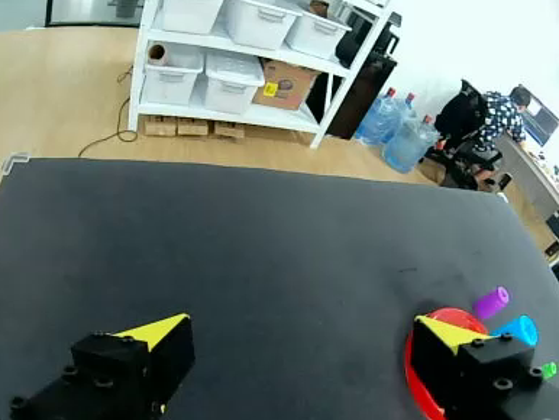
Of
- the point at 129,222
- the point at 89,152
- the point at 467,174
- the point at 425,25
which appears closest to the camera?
the point at 129,222

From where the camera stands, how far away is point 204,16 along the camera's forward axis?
3.626ft

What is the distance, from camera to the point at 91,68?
1.688m

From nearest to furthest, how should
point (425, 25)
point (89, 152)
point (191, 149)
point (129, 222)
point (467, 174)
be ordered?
point (129, 222)
point (89, 152)
point (191, 149)
point (425, 25)
point (467, 174)

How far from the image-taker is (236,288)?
0.300 meters

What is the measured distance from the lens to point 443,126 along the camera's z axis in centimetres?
195.5

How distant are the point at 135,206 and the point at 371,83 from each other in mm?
1784

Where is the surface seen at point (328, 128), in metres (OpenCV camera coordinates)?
(0.316, -0.541, 1.948)

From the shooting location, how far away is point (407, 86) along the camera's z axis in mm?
2066

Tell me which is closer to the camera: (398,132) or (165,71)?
(165,71)

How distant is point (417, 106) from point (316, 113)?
39.33 inches

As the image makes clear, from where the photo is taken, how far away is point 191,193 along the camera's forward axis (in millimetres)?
362

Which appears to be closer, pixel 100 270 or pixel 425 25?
pixel 100 270

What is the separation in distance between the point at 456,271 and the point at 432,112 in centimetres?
233.0

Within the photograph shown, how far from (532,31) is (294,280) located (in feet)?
10.282

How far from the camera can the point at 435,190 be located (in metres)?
0.612

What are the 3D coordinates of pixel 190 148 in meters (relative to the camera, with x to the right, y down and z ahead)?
(-0.457, -0.312, 1.492)

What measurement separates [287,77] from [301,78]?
0.283 feet

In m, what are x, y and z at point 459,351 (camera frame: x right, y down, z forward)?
(0.052, 0.042, 0.071)

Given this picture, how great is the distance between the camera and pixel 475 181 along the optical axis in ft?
6.247

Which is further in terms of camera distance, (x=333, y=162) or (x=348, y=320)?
(x=333, y=162)

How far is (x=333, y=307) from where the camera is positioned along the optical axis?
0.326 m

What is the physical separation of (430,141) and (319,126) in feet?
2.593
